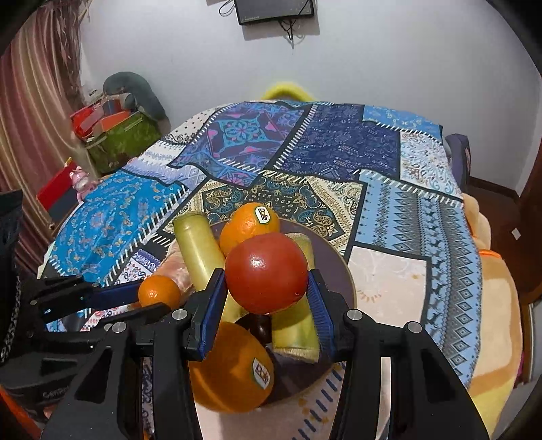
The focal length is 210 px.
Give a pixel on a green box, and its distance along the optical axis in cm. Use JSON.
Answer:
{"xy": [122, 138], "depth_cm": 107.3}

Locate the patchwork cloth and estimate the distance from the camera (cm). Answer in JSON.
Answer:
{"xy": [338, 149], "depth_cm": 32.3}

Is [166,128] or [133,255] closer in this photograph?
[133,255]

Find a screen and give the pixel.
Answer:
(274, 10)

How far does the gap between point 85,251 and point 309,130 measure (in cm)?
46.5

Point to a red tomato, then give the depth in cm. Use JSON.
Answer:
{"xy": [266, 272], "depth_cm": 10.3}

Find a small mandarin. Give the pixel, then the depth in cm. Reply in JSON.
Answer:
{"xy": [159, 291], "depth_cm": 13.1}

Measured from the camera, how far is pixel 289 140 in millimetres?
381

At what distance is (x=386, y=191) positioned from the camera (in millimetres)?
261

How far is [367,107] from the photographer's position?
0.378 m

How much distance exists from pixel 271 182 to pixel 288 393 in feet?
0.889

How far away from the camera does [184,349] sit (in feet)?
0.203

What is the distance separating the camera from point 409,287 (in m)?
0.163

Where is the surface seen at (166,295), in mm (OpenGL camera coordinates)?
(-71, -51, -132)

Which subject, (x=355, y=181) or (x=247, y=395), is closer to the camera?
(x=247, y=395)

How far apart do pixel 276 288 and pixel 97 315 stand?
250 mm

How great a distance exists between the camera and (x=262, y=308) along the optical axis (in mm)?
106

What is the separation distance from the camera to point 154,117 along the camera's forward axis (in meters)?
1.232

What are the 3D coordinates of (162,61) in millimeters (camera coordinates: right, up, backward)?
(-687, 1088, -957)

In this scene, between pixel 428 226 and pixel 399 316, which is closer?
pixel 399 316

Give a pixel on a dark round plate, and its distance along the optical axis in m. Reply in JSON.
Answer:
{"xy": [325, 250], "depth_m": 0.199}

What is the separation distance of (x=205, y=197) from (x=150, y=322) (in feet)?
0.722

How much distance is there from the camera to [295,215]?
262 mm
